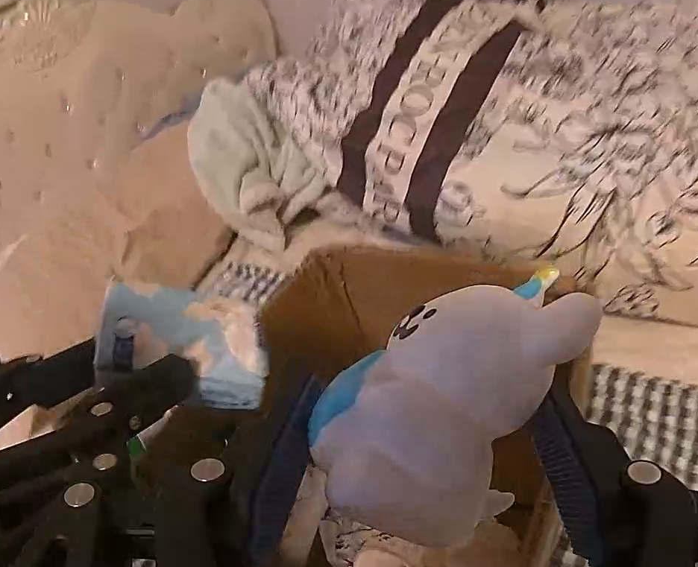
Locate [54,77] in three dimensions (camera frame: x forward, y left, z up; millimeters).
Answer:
(968, 822, 526)

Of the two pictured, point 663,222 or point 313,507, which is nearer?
point 313,507

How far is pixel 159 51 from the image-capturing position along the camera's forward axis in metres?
1.18

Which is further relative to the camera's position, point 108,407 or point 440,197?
point 440,197

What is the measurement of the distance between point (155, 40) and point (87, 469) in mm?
1414

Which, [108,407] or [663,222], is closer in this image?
[108,407]

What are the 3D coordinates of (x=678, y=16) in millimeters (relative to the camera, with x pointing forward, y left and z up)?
(435, -439, 373)

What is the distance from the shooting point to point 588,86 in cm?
40.7

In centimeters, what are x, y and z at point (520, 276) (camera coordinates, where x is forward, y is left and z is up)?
(29.9, -11.6, 0.4)

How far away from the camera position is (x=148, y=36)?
1140 mm

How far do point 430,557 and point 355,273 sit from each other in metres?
0.24

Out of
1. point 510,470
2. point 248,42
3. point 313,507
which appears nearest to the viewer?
point 313,507

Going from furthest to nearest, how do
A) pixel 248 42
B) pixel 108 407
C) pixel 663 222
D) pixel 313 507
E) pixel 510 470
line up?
1. pixel 248 42
2. pixel 663 222
3. pixel 510 470
4. pixel 313 507
5. pixel 108 407

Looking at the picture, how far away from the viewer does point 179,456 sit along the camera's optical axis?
0.28 m

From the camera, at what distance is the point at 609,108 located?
383 millimetres

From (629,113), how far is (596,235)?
0.445 ft

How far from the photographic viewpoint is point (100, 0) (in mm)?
1023

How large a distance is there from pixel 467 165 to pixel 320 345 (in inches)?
8.86

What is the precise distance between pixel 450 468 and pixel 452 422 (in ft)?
0.03

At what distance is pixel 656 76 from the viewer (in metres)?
0.38

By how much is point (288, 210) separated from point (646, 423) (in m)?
0.54

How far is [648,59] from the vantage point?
0.40m

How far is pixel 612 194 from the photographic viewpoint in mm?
371
